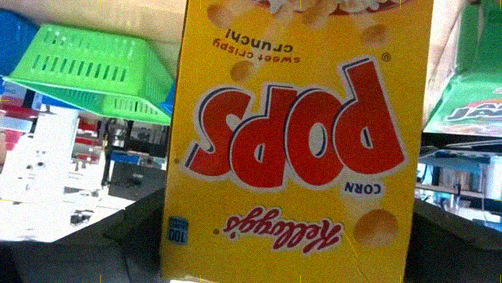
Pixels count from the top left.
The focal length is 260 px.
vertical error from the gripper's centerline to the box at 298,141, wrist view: up by 33 millimetres
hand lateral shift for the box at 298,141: right by 2 millimetres
